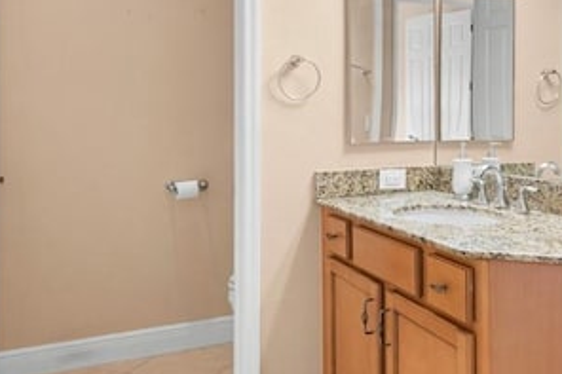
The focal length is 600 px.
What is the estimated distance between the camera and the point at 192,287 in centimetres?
319

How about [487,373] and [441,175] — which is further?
[441,175]

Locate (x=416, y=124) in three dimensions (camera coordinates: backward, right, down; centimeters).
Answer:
(-237, 55, -25)

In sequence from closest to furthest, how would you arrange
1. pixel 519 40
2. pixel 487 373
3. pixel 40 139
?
1. pixel 487 373
2. pixel 519 40
3. pixel 40 139

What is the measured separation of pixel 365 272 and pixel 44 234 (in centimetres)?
166

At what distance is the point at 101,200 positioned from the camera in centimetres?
300

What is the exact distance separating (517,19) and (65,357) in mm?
2442

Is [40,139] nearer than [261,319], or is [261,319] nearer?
[261,319]

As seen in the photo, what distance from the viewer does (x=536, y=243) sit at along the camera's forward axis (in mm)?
1383

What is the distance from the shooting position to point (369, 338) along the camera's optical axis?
6.13 ft

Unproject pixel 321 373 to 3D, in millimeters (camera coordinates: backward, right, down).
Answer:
(-2330, 165, 683)

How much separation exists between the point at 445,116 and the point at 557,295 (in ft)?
4.02

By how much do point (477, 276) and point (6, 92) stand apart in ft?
7.48

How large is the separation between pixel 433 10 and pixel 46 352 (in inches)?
89.1

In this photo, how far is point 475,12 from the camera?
2.21 m

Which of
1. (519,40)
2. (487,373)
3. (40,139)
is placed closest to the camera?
(487,373)

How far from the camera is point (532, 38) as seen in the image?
197 centimetres

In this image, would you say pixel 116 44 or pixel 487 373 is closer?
pixel 487 373

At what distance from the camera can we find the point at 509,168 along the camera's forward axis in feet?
6.82

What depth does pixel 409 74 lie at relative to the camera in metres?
2.35

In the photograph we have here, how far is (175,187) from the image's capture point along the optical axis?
9.96 ft

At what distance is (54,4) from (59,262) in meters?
1.16

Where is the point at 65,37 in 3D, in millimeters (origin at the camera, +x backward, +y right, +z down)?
(-2863, -954, -688)
